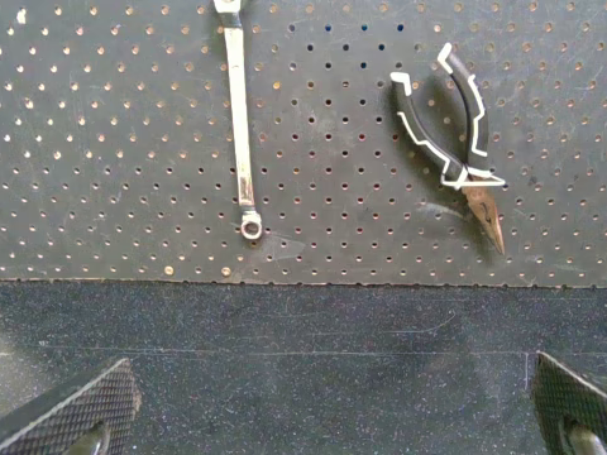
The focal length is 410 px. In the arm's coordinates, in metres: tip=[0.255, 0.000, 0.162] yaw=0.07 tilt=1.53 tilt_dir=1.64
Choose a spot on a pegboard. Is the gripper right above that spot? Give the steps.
Pegboard: pixel (84, 182)
Where the gripper would land: below the picture
Error right in the picture ≈ -0.215 m
Error up in the picture ≈ 0.238 m
Picture right, in the arm's axes = (cos(yaw), sin(yaw)) = (cos(0.07), sin(0.07)) = (0.998, 0.070)
Picture up, in the arm's axes = (-sin(yaw), cos(yaw)) = (-0.070, 0.998)
Move = error right · picture right + error up · picture up = -0.215 · (0.998, 0.070) + 0.238 · (-0.070, 0.998) = (-0.231, 0.222) m
New position = tip + move = (0.255, 0.000) + (-0.231, 0.222) = (0.024, 0.222) m
Length of the move = √((-0.231)² + 0.222²) = 0.320 m
Lined up (within 0.02 m)? 0.320 ≥ 0.02, so no
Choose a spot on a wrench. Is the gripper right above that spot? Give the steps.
Wrench: pixel (238, 120)
Where the gripper would land: below the picture
Error right in the picture ≈ -0.080 m
Error up in the picture ≈ 0.243 m
Picture right, in the arm's axes = (cos(yaw), sin(yaw)) = (cos(0.07), sin(0.07)) = (0.998, 0.070)
Picture up, in the arm's axes = (-sin(yaw), cos(yaw)) = (-0.070, 0.998)
Move = error right · picture right + error up · picture up = -0.080 · (0.998, 0.070) + 0.243 · (-0.070, 0.998) = (-0.097, 0.237) m
New position = tip + move = (0.255, 0.000) + (-0.097, 0.237) = (0.158, 0.237) m
Length of the move = √((-0.097)² + 0.237²) = 0.256 m
Lined up (within 0.02 m)? 0.256 ≥ 0.02, so no
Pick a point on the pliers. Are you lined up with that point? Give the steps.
Pliers: pixel (465, 176)
Where the gripper would land: below the picture
Error right in the picture ≈ 0.092 m
Error up in the picture ≈ 0.222 m
Picture right, in the arm's axes = (cos(yaw), sin(yaw)) = (cos(0.07), sin(0.07)) = (0.998, 0.070)
Picture up, in the arm's axes = (-sin(yaw), cos(yaw)) = (-0.070, 0.998)
Move = error right · picture right + error up · picture up = 0.092 · (0.998, 0.070) + 0.222 · (-0.070, 0.998) = (0.076, 0.228) m
New position = tip + move = (0.255, 0.000) + (0.076, 0.228) = (0.331, 0.228) m
Length of the move = √(0.076² + 0.228²) = 0.240 m
Lined up (within 0.02 m)? 0.240 ≥ 0.02, so no
